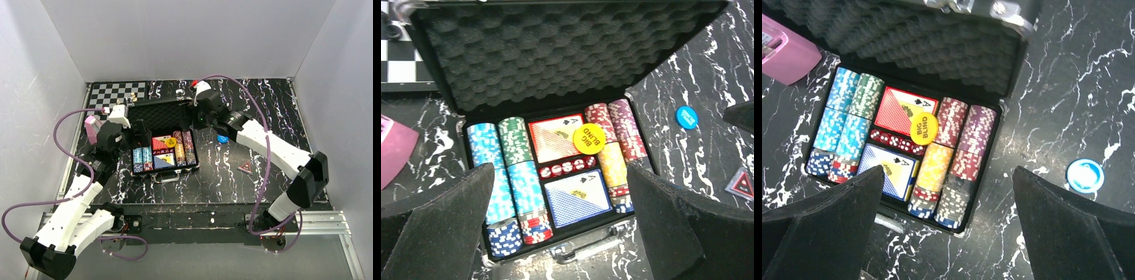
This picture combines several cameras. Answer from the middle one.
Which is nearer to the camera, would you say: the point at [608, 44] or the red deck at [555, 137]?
the point at [608, 44]
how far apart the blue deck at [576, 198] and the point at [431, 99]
27.4 cm
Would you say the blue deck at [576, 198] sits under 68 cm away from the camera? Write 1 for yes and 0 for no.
1
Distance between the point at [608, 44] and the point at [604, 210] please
23.3 cm
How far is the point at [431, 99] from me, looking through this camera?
35.7 cm
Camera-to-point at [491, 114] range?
33.6 cm
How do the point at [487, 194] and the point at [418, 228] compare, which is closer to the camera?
the point at [418, 228]
